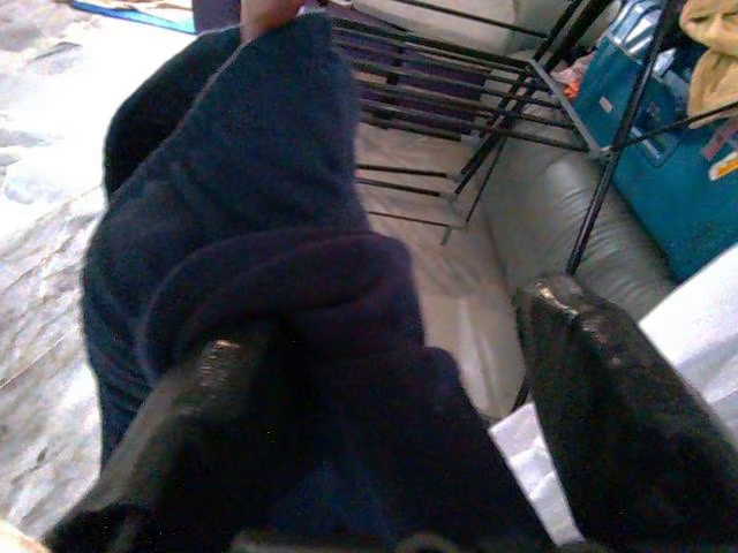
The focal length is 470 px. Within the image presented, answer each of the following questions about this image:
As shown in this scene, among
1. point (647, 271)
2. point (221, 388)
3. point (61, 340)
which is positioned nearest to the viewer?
point (221, 388)

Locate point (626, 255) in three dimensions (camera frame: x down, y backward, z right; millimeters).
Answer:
(-23, -721, 400)

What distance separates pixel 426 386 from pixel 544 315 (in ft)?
0.081

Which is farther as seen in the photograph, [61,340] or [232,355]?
[61,340]

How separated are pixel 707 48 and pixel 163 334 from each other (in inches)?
33.54

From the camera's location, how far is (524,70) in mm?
960

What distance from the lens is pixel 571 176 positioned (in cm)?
86.5

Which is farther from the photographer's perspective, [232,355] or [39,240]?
[39,240]

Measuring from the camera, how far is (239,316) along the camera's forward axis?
0.258ft

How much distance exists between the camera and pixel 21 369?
2.690 ft

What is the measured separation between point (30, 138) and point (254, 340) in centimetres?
153.9

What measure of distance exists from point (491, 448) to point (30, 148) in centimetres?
152.0

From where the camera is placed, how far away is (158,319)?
0.269ft

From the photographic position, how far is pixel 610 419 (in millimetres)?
64

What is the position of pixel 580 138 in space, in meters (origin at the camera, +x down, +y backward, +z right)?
(-0.217, -0.767, 0.349)

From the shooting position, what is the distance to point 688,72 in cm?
68.7

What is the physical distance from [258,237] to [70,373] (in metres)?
0.929

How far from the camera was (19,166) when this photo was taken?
117.8 centimetres

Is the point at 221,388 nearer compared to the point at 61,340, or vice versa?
the point at 221,388

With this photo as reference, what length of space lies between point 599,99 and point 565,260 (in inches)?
12.77

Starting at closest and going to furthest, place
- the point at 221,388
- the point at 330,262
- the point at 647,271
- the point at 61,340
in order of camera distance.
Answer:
the point at 221,388
the point at 330,262
the point at 647,271
the point at 61,340

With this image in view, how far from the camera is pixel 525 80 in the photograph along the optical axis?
0.972m

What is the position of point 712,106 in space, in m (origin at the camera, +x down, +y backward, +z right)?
(-0.222, -0.631, 0.465)
